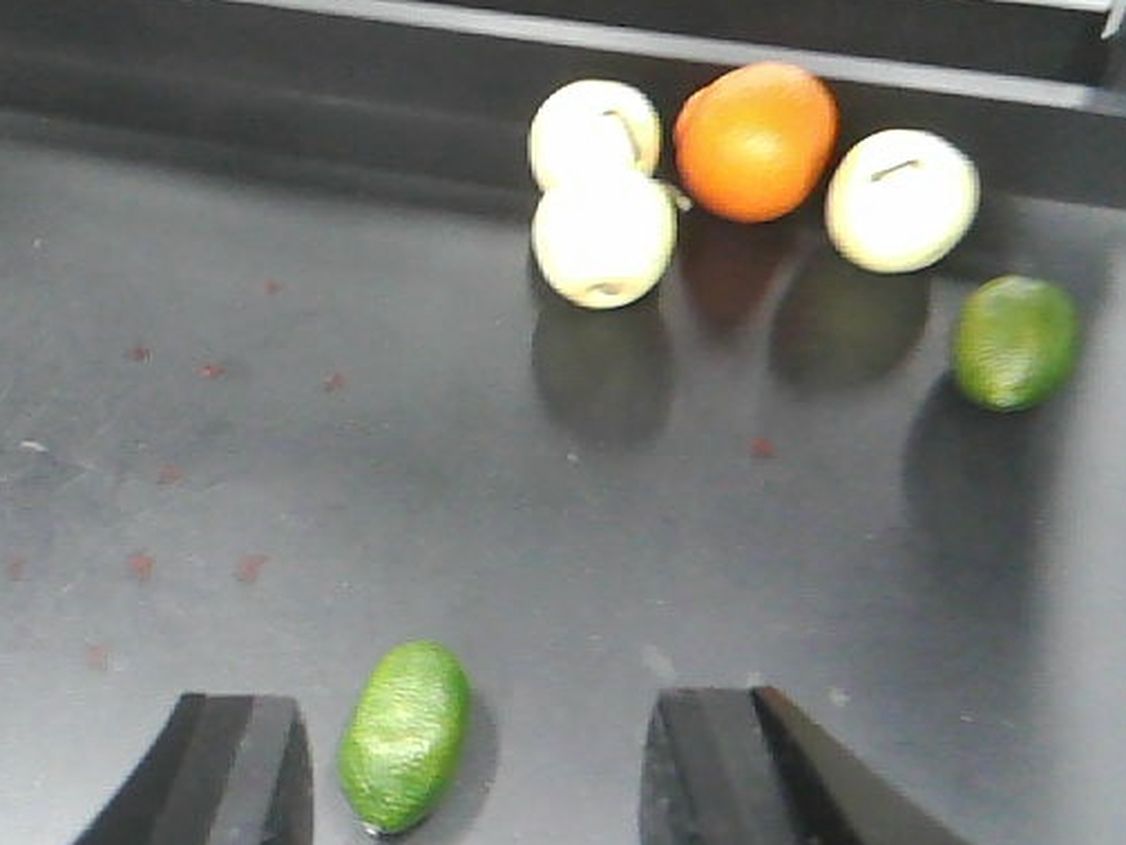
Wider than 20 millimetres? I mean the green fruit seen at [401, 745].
Yes
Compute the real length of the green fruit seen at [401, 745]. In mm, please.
80 millimetres
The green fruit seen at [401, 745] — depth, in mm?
448 millimetres
